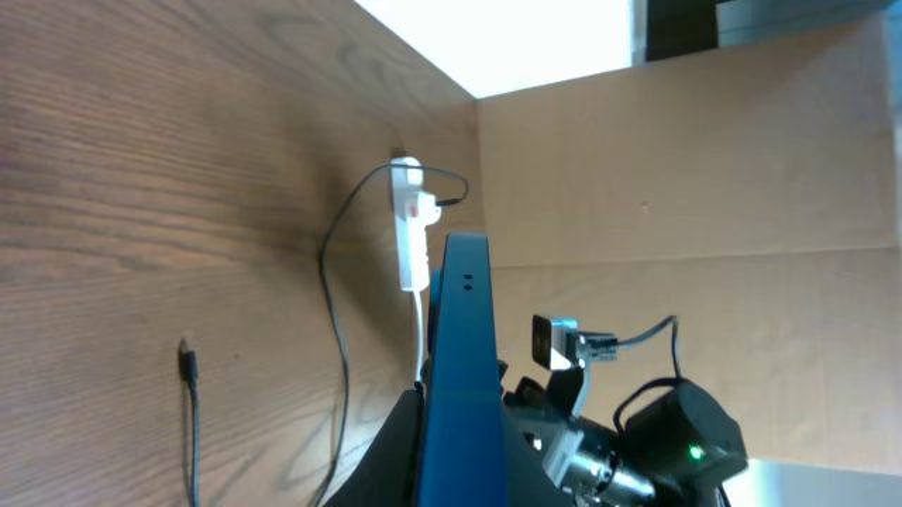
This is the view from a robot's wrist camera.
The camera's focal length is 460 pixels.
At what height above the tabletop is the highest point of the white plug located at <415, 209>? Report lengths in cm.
about 5.5 cm
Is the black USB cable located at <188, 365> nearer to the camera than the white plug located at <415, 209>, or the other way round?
the black USB cable
